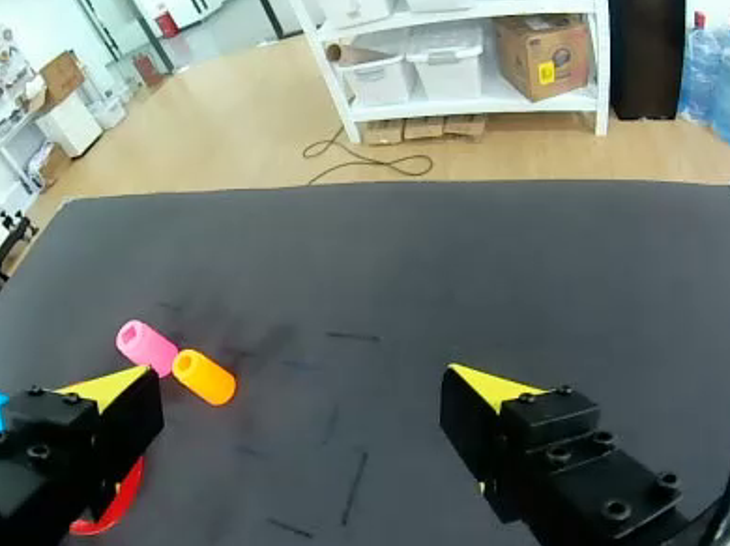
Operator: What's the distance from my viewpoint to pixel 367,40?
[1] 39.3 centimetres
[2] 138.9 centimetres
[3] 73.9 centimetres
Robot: [2]
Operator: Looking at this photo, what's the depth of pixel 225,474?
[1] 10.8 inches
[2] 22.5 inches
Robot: [1]
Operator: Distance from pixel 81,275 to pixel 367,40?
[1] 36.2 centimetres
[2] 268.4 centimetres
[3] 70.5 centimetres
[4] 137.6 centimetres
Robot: [4]
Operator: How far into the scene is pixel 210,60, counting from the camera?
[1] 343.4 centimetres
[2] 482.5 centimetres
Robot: [1]
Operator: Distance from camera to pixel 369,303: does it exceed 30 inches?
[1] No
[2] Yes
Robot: [1]
